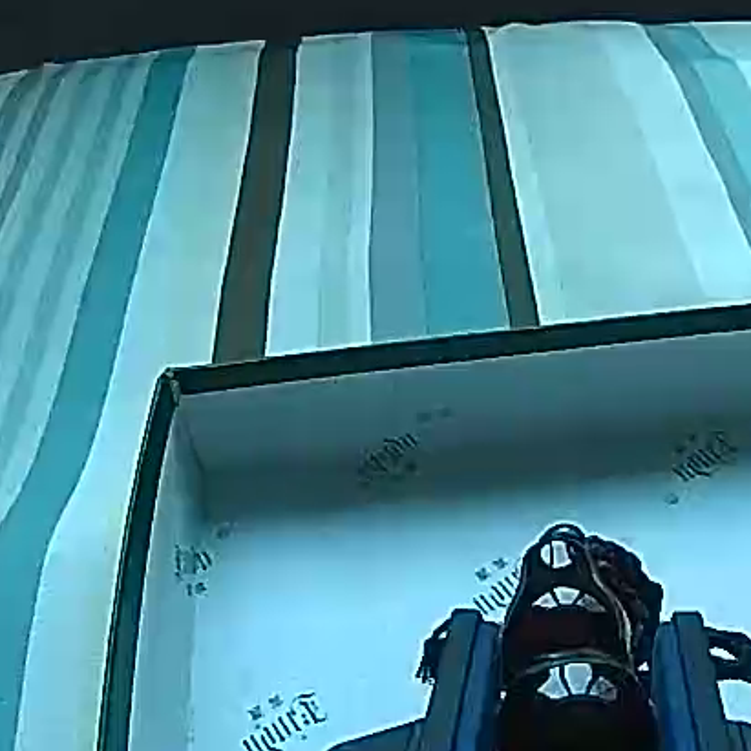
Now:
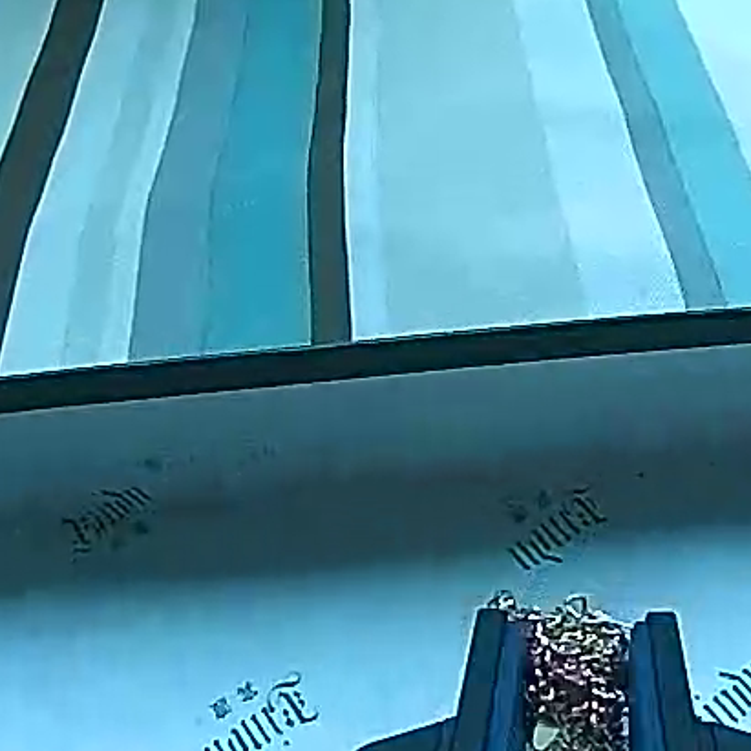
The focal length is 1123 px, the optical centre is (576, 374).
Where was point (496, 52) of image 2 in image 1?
[622, 142]
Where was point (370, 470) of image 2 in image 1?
[577, 416]
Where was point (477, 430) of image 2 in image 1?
[651, 385]
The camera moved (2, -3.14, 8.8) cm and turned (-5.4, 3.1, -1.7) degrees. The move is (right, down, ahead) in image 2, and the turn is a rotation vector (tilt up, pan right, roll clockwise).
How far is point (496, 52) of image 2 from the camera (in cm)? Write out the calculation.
Same point in image 1: (622, 142)
Lens distortion: too large to triangulate
Depth by eye: about 28.8 cm
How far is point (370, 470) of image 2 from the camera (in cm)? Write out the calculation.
Same point in image 1: (577, 416)
Lens distortion: small
Corrected for the turn = (577, 416) rotated by (5.4, -3.1, 1.7) degrees = (516, 309)
Parallax in y = 309 - 470 = -161 px
Pixels from centre = 309 - 374 = -65 px
Depth = (focal length * move down - pixels from centre * move ahead) / parallax = (1123 * (-3.14) - (-65) * 8.8) / (-161) = (-3526.22 - (-572)) / (-161) = -2954.22 / (-161) = 18.3 cm
